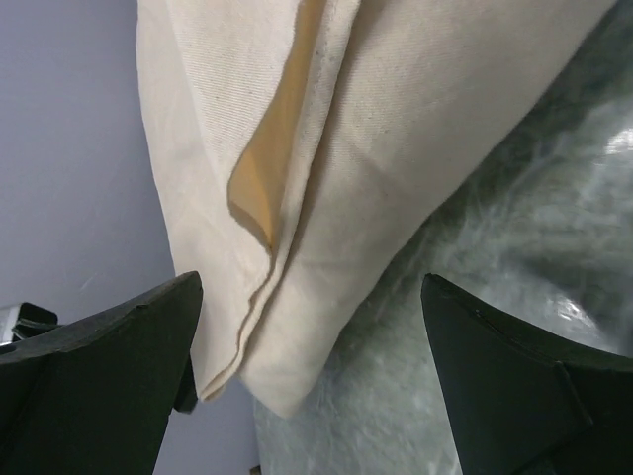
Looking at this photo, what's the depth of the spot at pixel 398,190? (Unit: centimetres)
Approx. 12.3 centimetres.
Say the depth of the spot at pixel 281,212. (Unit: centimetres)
Approx. 13.4 centimetres.
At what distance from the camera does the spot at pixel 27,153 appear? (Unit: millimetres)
Approx. 428 millimetres.
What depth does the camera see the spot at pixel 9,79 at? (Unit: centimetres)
Approx. 41.5 centimetres.
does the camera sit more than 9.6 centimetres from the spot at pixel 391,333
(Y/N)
Y.
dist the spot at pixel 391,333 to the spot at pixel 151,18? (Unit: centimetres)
Approx. 32.0 centimetres.
